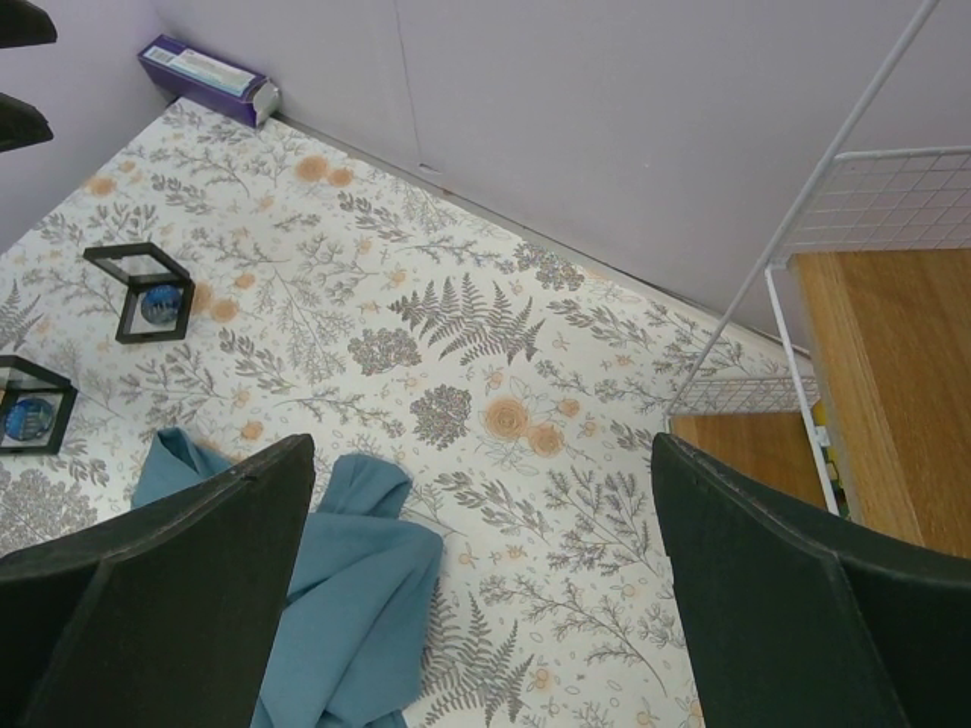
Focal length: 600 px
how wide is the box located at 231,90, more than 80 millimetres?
no
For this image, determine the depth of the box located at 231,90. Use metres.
about 0.666 metres
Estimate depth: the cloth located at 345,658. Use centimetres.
about 41.5 centimetres
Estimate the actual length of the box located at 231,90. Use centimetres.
about 17.0 centimetres
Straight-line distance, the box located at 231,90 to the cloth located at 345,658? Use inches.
about 23.9 inches
